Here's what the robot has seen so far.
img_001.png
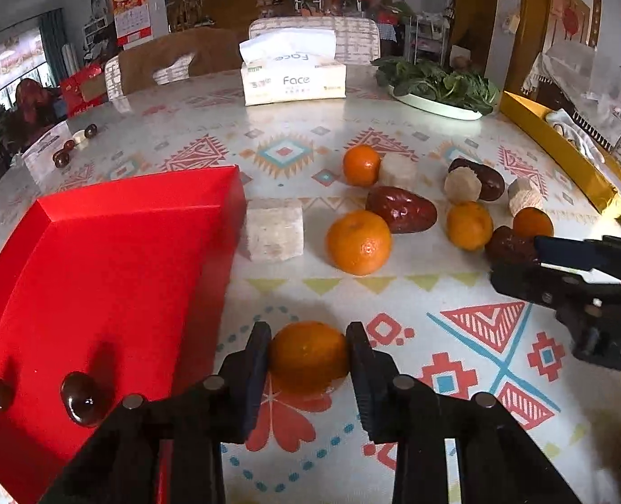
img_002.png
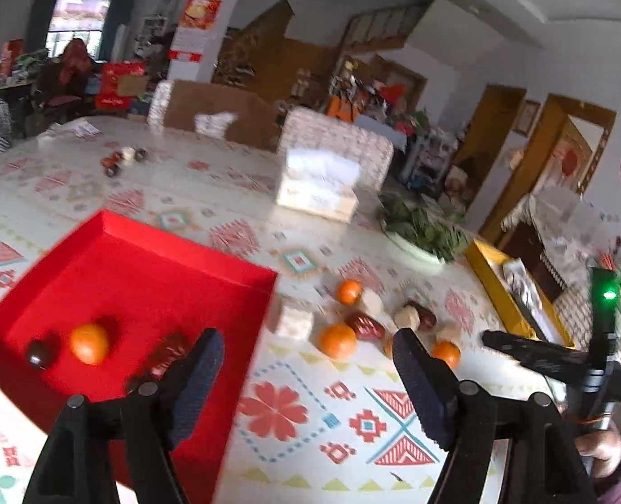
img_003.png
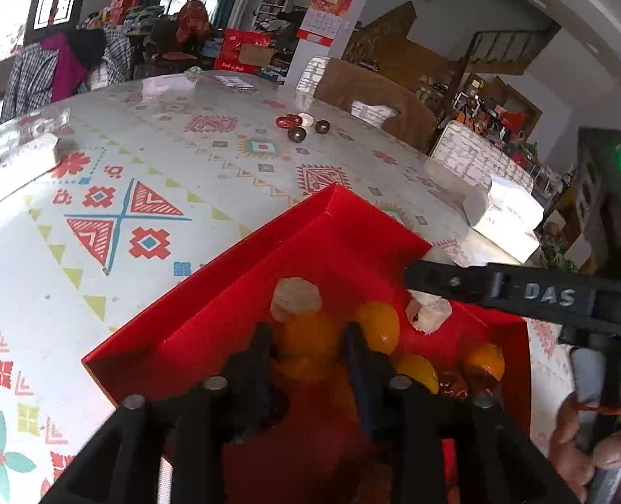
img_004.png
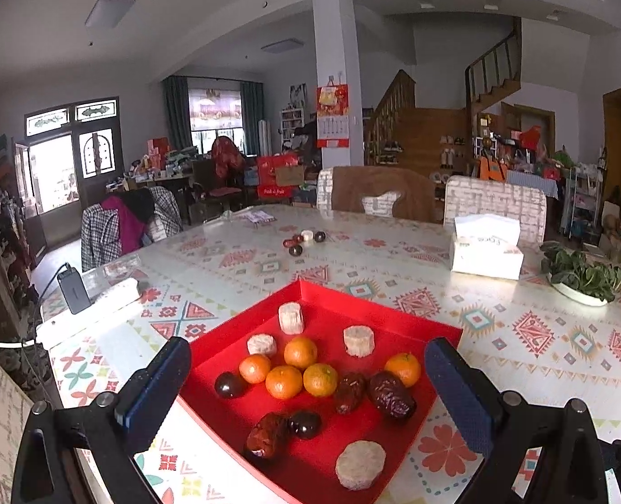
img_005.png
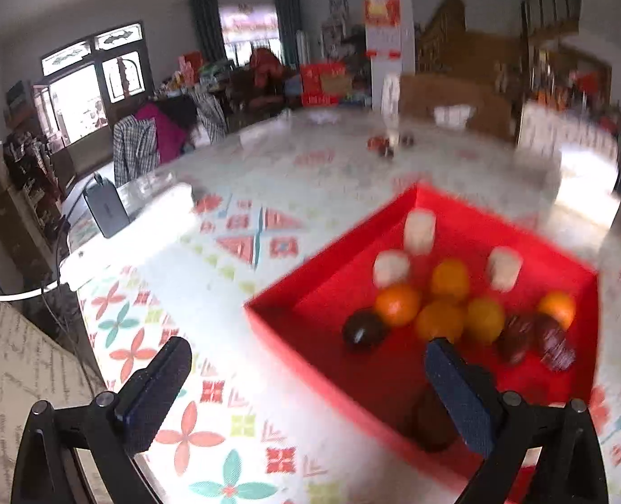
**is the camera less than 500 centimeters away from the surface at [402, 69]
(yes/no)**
yes

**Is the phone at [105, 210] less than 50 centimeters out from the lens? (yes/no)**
yes

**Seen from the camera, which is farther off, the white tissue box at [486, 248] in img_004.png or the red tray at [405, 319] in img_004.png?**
white tissue box

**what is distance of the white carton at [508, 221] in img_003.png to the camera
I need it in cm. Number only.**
36.1

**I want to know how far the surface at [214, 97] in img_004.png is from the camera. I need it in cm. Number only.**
530.6

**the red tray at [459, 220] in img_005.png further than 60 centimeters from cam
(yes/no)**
no

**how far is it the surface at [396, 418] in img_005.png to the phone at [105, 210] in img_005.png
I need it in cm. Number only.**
35.6

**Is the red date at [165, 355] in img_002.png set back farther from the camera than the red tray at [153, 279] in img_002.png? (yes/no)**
no

